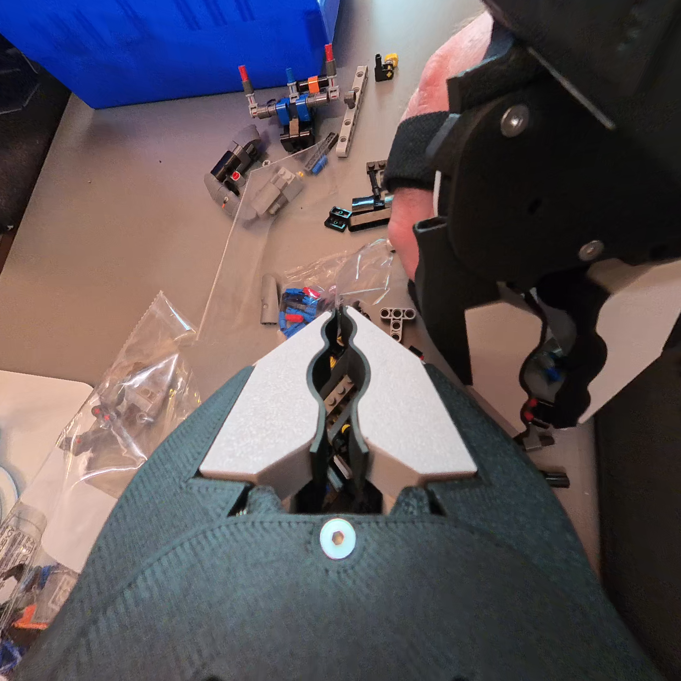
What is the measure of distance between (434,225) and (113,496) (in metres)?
0.217

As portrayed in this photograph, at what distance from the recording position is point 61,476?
169mm

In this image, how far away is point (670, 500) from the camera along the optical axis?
0.125 m

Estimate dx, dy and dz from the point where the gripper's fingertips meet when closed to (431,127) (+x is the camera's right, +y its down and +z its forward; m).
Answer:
(0.028, -0.051, -0.062)

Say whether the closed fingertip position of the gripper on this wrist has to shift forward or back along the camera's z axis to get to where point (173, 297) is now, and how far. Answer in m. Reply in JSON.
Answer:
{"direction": "forward", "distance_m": 0.084}

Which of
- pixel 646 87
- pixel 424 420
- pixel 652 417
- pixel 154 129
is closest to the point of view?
pixel 646 87

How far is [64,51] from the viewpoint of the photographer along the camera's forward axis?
25.4 centimetres

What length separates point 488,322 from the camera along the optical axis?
0.100 meters

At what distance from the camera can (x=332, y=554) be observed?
5.1 cm

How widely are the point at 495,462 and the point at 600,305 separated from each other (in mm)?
71

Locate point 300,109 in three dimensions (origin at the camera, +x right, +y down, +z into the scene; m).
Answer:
(-0.031, -0.179, 0.221)

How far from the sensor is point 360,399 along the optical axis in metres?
0.082

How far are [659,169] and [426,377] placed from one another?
0.074 meters

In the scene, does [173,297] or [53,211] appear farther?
[53,211]

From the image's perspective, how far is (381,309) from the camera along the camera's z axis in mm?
188

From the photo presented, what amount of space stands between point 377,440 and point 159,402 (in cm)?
19.3

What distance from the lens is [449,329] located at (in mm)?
103

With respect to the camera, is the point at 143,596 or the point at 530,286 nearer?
the point at 143,596

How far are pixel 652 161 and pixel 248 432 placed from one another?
11.5 centimetres

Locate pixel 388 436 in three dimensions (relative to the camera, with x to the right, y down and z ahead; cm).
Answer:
(1.2, 2.4, 7.2)

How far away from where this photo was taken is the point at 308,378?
0.294ft

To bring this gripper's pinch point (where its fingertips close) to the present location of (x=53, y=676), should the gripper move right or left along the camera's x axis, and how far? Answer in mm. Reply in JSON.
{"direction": "left", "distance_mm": 38}

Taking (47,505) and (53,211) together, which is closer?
(47,505)

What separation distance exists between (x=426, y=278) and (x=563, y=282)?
6.4 cm

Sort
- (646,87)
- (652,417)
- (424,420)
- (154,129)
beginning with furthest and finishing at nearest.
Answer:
(154,129) > (652,417) > (424,420) > (646,87)

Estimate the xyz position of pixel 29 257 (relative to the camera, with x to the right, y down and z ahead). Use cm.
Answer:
(-30.9, -8.2, 28.4)

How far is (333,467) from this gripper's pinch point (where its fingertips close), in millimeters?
86
